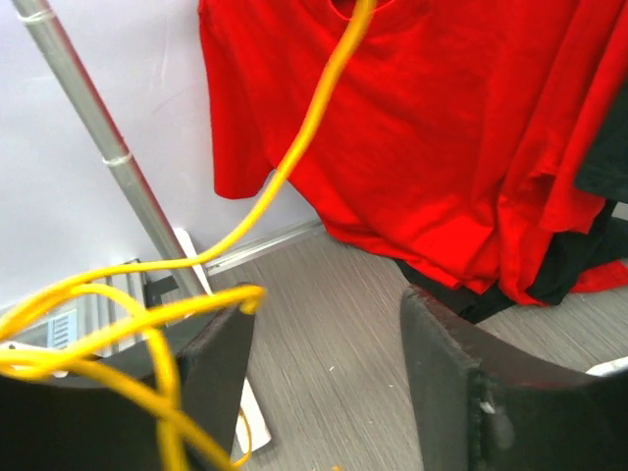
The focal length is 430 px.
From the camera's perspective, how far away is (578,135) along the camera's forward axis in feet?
1.087

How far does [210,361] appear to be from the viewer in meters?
0.095

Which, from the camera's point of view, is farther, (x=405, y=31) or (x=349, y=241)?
(x=349, y=241)

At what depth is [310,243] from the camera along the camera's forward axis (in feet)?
2.087

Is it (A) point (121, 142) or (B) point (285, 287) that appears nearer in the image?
(A) point (121, 142)

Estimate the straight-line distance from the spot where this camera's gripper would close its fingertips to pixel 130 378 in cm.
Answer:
8.9

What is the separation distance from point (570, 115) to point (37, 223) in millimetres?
632

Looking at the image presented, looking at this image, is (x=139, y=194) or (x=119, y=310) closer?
(x=139, y=194)

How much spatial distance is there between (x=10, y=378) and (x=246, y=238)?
631 mm

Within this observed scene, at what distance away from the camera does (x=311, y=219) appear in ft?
2.185

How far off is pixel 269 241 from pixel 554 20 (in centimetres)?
46.3

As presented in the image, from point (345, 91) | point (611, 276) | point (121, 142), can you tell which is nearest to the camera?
point (121, 142)

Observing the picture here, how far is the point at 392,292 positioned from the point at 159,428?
0.493 metres

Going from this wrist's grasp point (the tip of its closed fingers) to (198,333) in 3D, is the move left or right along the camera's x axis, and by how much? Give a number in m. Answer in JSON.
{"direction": "left", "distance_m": 0.030}

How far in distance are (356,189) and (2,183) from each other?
1.429 ft

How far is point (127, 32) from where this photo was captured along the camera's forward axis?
0.487 meters

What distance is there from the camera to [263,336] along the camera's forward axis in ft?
1.732

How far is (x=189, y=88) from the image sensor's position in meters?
0.548

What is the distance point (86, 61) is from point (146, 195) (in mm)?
209

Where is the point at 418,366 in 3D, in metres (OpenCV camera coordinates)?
(0.029, 0.036, 0.114)

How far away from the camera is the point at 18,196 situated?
21.60 inches

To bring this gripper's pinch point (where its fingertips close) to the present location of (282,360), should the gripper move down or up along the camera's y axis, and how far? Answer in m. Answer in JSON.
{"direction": "down", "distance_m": 0.126}

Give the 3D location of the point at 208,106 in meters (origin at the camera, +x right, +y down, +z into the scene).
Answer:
(-0.139, -0.171, 0.570)

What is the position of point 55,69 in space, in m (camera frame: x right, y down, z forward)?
(-0.186, -0.120, 0.314)

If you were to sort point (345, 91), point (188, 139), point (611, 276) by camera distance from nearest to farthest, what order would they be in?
1. point (345, 91)
2. point (611, 276)
3. point (188, 139)

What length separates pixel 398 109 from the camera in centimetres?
42.9

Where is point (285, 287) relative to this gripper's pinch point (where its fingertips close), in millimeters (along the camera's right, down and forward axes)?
(-43, 52, 430)
